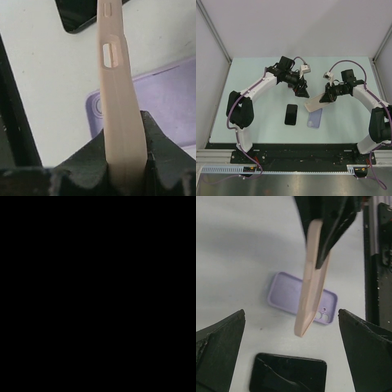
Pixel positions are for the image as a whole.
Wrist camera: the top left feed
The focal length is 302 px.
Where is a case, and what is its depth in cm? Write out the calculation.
Position in the image: (116, 73)
Edge pixels: (99, 89), (133, 86)
Apparent span = sqrt((133 - 99)^2 + (89 - 86)^2) = 34 px
Real span ≈ 1.2 cm
Distance from the camera = focal length * real span / apparent span = 302 * 1.2 / 34 = 10.7 cm
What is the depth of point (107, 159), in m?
0.086
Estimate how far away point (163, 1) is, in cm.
29.3
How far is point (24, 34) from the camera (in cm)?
38.8
